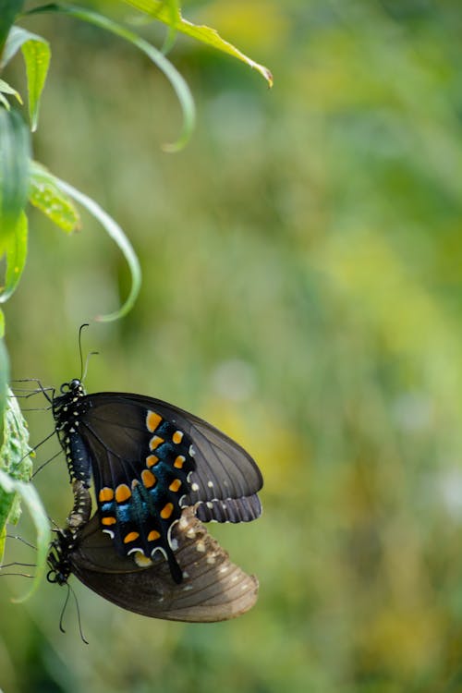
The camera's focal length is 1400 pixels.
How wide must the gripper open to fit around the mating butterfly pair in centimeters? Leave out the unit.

6.8

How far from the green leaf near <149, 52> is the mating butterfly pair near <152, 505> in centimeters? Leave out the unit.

14.7

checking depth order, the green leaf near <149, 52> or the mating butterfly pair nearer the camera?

green leaf

